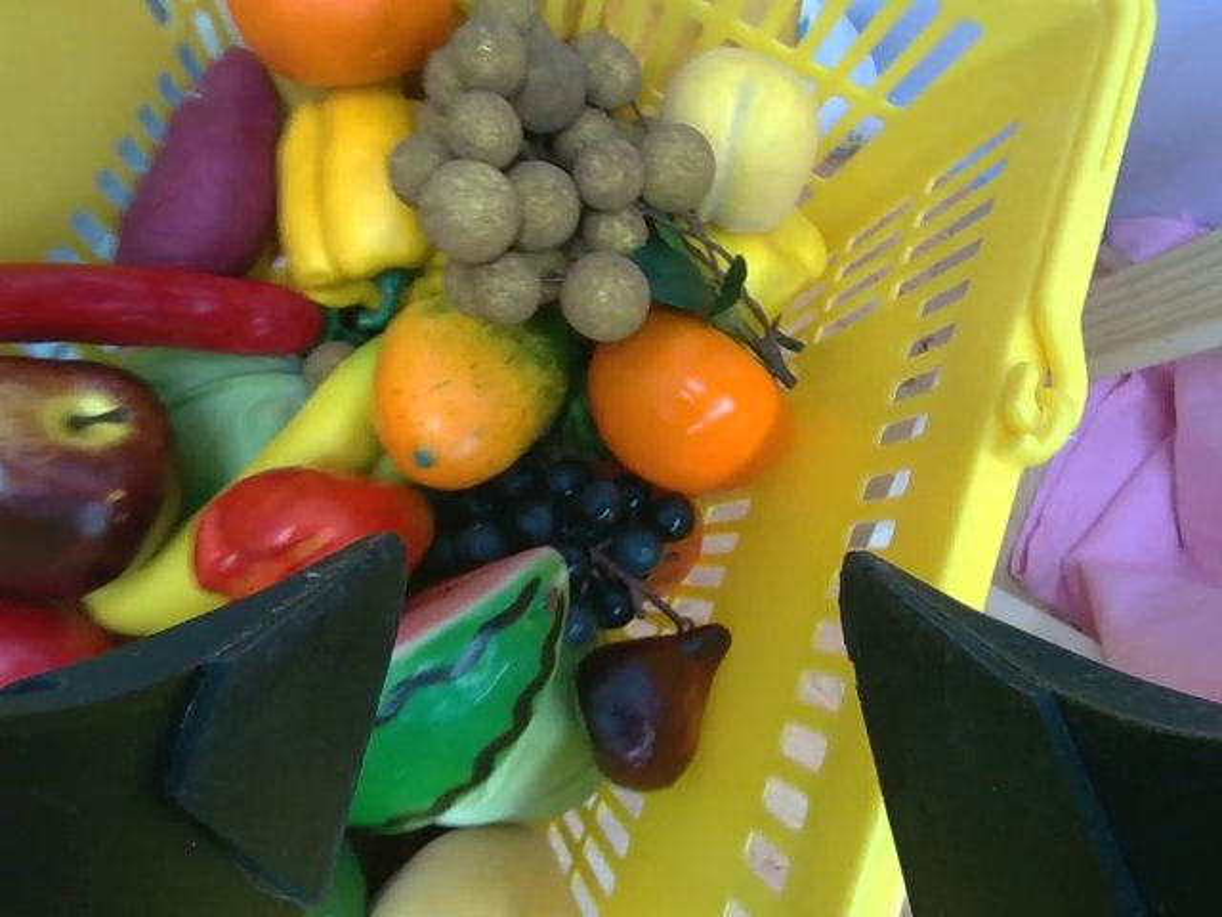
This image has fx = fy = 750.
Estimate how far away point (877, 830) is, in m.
0.169
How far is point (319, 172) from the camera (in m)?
0.273
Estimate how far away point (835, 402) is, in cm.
27.3
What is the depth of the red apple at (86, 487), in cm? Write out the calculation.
True size: about 7.3 cm
Edge pixels: (86, 362), (86, 591)
Size in pixels = 591 - 362 = 229 px
Depth = focal length * true size / size in pixels = 750 * 7.3 / 229 = 23.9 cm
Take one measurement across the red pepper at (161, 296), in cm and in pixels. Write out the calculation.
True size: about 2.7 cm
Edge pixels: (159, 344), (163, 267)
Size in pixels = sqrt((163 - 159)^2 + (344 - 267)^2) = 77 px
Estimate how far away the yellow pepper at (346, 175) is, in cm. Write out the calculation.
True size: about 7.8 cm
Edge pixels: (337, 91), (361, 303)
Size in pixels = sqrt((361 - 337)^2 + (303 - 91)^2) = 213 px
Depth = focal length * true size / size in pixels = 750 * 7.8 / 213 = 27.5 cm
